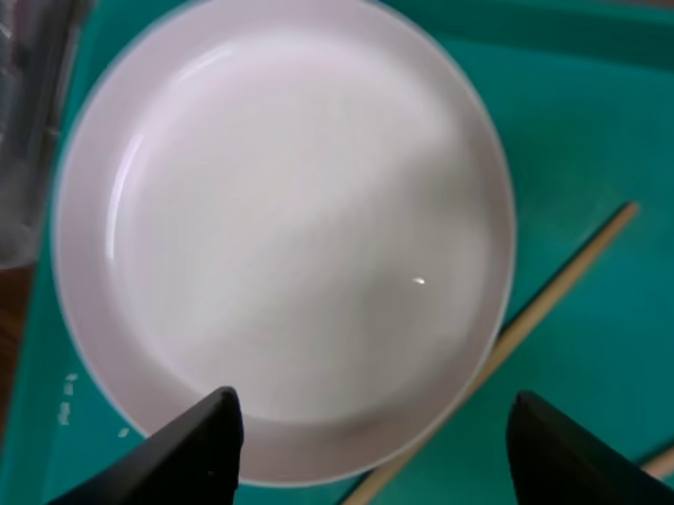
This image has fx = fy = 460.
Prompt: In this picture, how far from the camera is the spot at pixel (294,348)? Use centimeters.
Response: Roughly 18.7 centimeters

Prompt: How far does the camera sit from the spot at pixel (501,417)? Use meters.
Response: Roughly 0.164 meters

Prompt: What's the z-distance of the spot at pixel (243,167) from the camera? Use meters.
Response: Roughly 0.194 meters

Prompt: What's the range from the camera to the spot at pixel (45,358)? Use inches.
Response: Roughly 8.9 inches

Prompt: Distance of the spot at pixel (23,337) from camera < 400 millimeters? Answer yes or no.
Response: Yes

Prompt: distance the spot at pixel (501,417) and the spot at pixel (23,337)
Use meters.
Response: Roughly 0.213 meters

